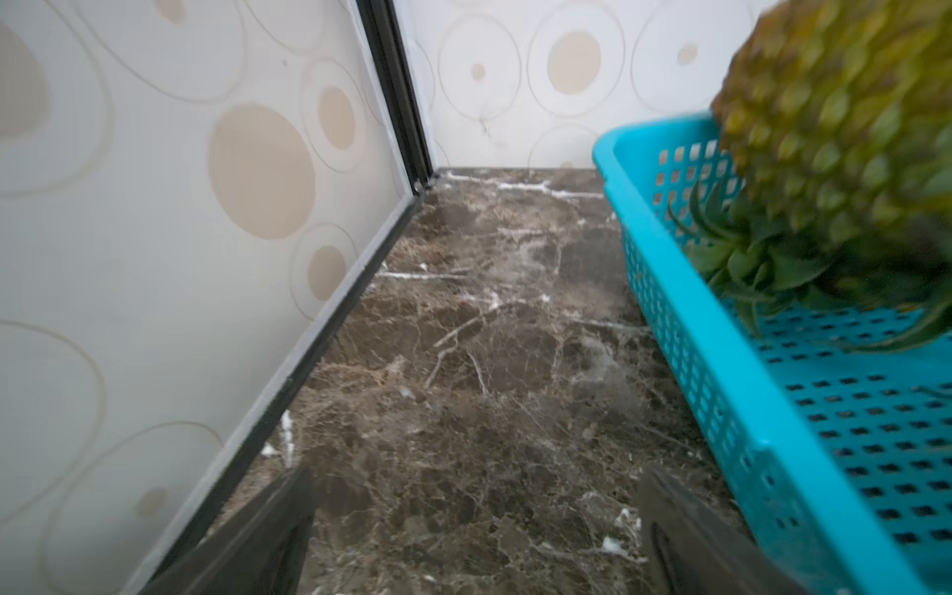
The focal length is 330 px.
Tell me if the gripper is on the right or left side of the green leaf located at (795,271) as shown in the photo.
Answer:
left
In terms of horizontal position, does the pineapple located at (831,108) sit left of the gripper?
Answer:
No
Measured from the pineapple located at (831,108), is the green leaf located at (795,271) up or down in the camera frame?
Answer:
down
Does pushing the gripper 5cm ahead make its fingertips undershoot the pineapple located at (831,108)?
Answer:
Yes
